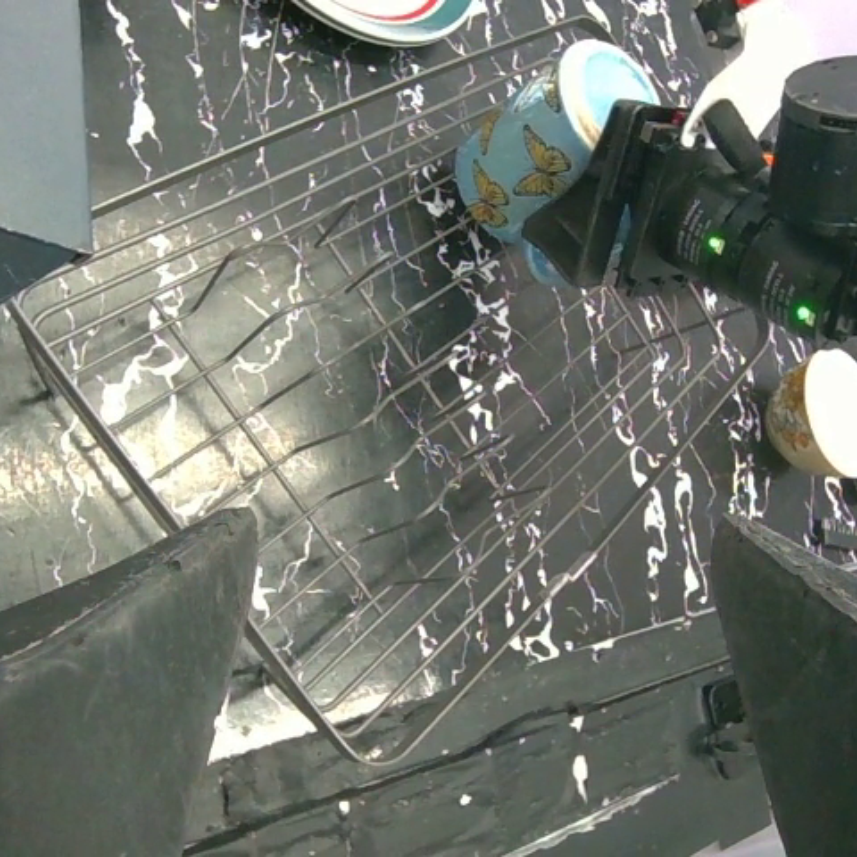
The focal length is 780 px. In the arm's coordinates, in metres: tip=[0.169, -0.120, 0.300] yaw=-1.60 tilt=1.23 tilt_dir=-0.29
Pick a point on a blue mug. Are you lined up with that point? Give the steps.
Blue mug: pixel (527, 152)
Where the gripper would land if it went straight down: (141, 599)
Gap right in the picture ≈ 0.163 m
Gap up in the picture ≈ 0.261 m
Picture right, in the arm's axes = (cos(yaw), sin(yaw)) = (cos(-1.60), sin(-1.60)) = (-0.029, -1.000)
Picture up, in the arm's axes = (-sin(yaw), cos(yaw)) = (1.000, -0.029)
Move = gap right · picture right + gap up · picture up = 0.163 · (-0.029, -1.000) + 0.261 · (1.000, -0.029) = (0.256, -0.171) m
Goal = tip + move = (0.169, -0.120) + (0.256, -0.171) = (0.425, -0.291) m
Distance to move = √(0.256² + (-0.171)²) = 0.308 m
Lined up (within 0.02 m)? 0.308 ≥ 0.02, so no
